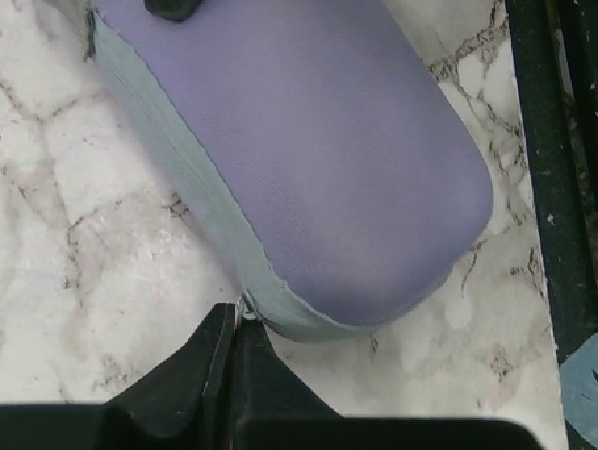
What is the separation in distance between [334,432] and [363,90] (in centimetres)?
10.4

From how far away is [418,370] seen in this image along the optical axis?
16.6 cm

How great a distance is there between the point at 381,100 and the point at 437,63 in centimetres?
8.6

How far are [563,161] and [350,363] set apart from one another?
0.11m

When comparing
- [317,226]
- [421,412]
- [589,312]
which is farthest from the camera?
[589,312]

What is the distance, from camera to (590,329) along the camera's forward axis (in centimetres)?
18.5

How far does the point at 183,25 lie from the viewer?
5.09 inches

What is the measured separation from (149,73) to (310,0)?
44 mm

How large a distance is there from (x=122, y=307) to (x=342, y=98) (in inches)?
3.72

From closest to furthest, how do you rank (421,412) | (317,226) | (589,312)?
(317,226)
(421,412)
(589,312)

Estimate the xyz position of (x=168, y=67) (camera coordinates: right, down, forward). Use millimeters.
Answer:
(-33, -39, 129)

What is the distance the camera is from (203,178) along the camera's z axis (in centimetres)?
13.0

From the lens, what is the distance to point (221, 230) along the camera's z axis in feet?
0.44

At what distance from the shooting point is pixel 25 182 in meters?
0.17

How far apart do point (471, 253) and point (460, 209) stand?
0.06m

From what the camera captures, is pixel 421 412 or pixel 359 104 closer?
pixel 359 104

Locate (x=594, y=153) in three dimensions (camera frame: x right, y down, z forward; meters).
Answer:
(0.109, -0.026, 0.202)

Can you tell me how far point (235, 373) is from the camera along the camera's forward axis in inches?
3.82

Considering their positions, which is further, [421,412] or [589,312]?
[589,312]

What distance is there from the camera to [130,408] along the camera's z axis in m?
0.07

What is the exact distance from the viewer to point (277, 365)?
0.10 metres

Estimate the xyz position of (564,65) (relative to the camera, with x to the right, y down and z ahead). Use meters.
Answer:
(0.102, -0.061, 0.212)

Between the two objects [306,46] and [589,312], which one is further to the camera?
[589,312]
